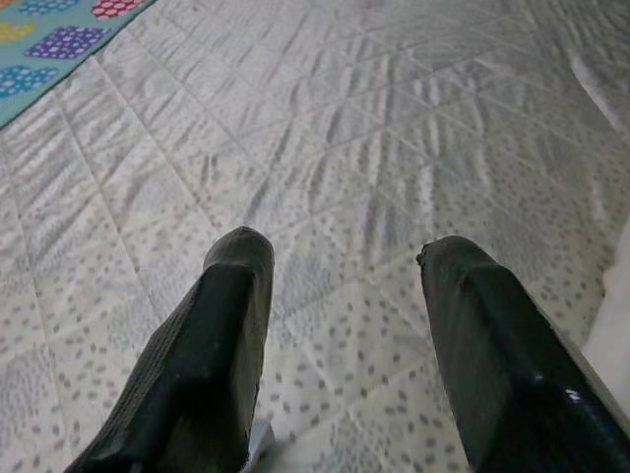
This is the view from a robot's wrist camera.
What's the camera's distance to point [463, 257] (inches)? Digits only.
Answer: 3.4
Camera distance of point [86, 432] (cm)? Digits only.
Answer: 32.9
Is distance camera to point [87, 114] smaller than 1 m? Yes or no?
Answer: yes
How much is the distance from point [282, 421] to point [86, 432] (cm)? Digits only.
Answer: 16.2
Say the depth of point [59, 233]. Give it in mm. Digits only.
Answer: 479
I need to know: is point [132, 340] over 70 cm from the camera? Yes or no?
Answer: no
